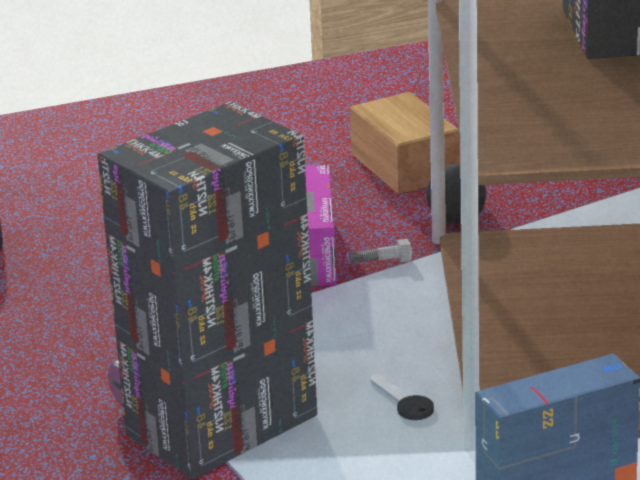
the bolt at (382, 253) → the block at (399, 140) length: 0.1 m
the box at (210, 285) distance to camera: 1.1 m
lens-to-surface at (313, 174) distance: 1.4 m
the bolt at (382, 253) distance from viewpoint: 1.4 m
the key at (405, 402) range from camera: 1.2 m
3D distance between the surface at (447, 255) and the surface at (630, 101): 0.2 m
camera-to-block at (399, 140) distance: 1.4 m
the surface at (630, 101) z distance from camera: 1.2 m
